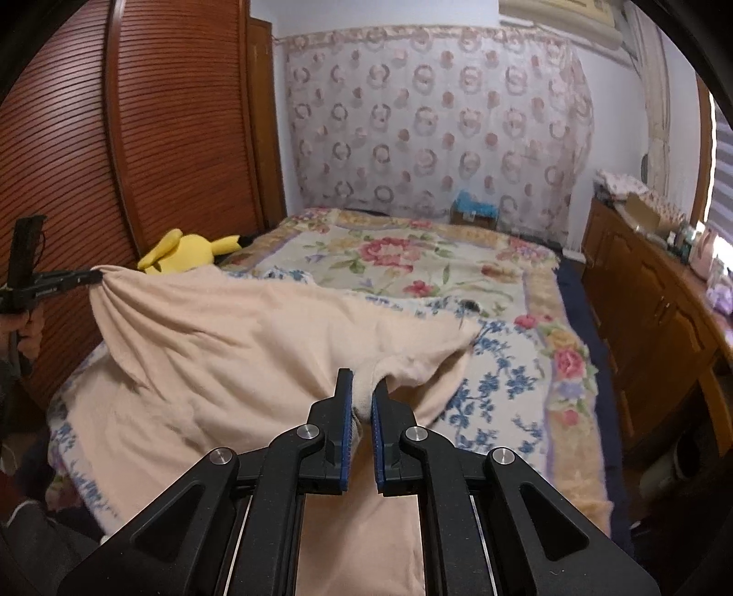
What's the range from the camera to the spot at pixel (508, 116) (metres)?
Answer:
1.38 m.
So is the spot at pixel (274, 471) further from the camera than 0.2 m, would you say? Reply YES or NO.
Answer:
NO.
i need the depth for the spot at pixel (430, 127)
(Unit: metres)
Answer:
1.64 m.
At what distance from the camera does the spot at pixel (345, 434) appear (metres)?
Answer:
0.08 m.
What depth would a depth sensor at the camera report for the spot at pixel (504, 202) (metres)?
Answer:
1.72 m.
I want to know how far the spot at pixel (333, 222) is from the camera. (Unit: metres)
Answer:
1.40 m.
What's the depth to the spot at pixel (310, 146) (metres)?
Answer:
2.00 m.
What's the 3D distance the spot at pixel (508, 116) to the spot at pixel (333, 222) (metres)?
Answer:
1.40 m.
